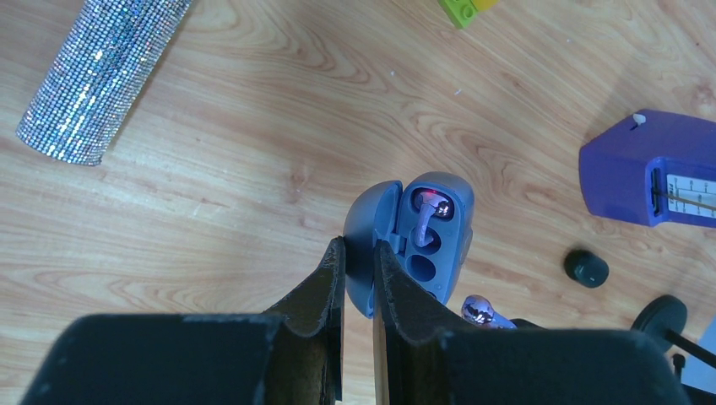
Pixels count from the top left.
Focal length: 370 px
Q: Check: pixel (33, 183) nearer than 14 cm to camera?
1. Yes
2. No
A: 2.
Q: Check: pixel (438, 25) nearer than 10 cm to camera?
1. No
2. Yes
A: 1.
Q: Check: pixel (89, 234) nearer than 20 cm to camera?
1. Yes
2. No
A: 2.
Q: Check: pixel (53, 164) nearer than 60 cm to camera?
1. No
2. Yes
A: 2.
